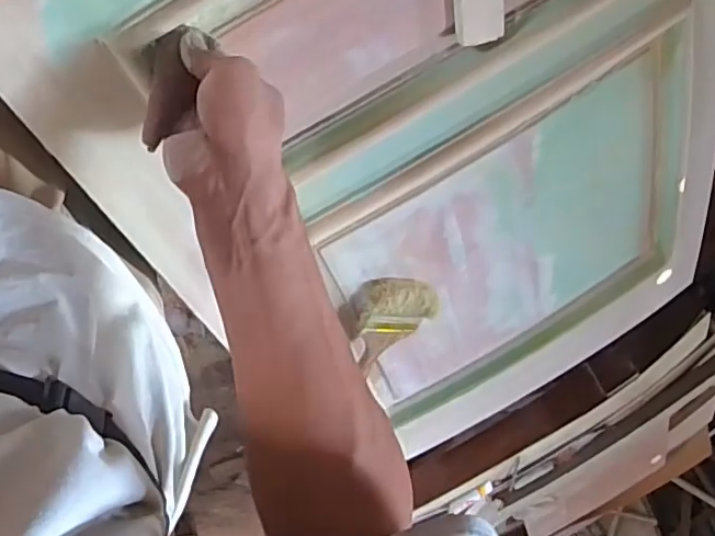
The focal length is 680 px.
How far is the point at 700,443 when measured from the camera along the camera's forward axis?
1816 mm

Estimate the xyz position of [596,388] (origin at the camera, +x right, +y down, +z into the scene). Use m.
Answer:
(0.532, 0.252, 1.380)

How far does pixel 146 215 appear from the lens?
0.562m

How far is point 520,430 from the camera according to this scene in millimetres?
1411

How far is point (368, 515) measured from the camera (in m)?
0.391

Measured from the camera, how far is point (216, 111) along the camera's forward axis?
408 millimetres

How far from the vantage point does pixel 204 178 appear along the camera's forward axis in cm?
40.9

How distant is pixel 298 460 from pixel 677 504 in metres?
3.472

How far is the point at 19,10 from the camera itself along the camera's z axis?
0.403 metres

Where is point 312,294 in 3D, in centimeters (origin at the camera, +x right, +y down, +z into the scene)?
(-2.8, 1.6, 42.0)

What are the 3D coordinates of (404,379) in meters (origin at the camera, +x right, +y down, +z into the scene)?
(0.075, 0.161, 0.989)

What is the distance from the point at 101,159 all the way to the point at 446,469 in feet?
3.732

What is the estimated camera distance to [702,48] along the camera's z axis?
0.729 meters

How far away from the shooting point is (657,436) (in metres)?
1.625

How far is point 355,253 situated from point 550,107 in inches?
10.64
